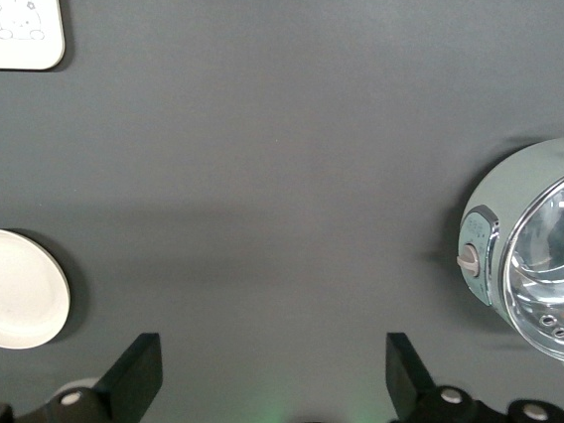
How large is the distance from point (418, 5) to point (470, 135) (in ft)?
0.564

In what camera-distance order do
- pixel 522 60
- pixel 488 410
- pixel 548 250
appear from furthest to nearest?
pixel 548 250 > pixel 522 60 > pixel 488 410

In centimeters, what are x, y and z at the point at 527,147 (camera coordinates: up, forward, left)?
(7.9, 46.6, -30.5)

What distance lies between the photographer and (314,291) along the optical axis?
568mm

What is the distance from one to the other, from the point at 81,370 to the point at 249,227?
15.20 inches

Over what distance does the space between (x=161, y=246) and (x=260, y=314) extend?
0.179 meters

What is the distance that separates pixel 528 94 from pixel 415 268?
0.879 feet

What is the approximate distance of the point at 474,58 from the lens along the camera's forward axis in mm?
460

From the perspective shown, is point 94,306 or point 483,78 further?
point 94,306

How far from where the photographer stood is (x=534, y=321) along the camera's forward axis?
407mm

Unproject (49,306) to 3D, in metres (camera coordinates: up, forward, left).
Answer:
(-0.147, 0.599, 0.361)

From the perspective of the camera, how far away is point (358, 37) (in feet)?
1.518

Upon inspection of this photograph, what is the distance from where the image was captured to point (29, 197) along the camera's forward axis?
21.83 inches

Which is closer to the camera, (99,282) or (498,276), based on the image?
(498,276)

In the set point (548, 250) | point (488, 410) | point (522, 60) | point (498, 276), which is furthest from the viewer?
point (548, 250)

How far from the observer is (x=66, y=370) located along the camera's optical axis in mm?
642

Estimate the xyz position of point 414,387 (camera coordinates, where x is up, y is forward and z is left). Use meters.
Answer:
(-0.052, 0.112, -0.039)

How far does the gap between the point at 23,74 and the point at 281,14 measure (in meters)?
0.345

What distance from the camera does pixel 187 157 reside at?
20.52 inches

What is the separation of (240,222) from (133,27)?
0.283 metres

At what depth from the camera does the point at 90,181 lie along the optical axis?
541 mm

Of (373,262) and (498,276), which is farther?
(373,262)

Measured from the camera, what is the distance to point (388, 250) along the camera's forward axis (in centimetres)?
54.2
